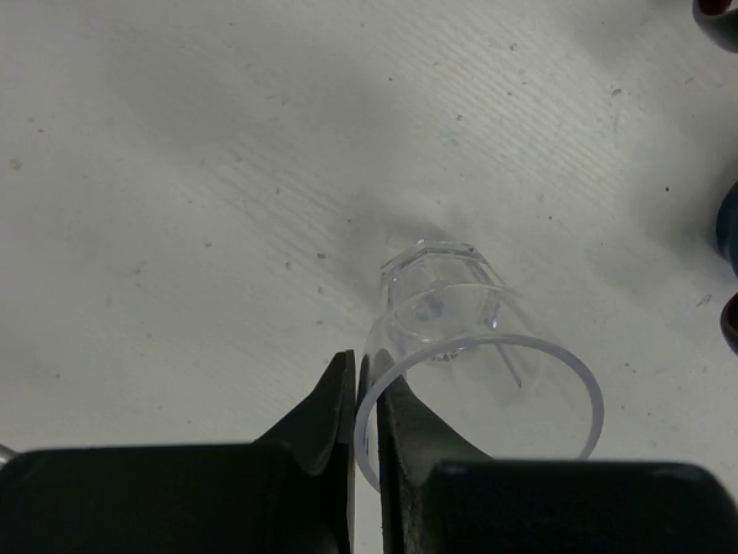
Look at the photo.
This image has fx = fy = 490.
The spot at (392,85) is how far from the camera (cm)? No need to be exact.
=> 19 cm
depth of the spot at (159,390)
Answer in cm. No need to be exact.
=> 24 cm
Which is closer: the spot at (102,391), the spot at (478,196)?
=> the spot at (478,196)
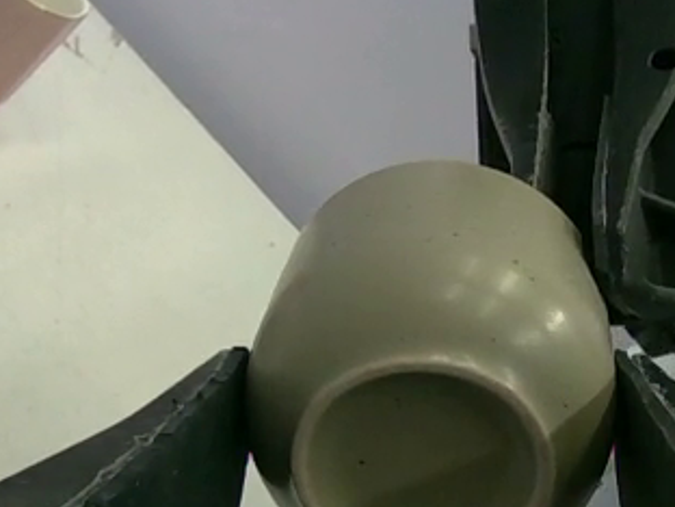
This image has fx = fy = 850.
The spot at (379,408) is how far from the camera (cm)? No need to be exact.
=> 12 cm
depth of the spot at (433,341)
Answer in cm. No need to be exact.
=> 11 cm
Which is closer: the spot at (301,343), the spot at (260,271)?
=> the spot at (301,343)
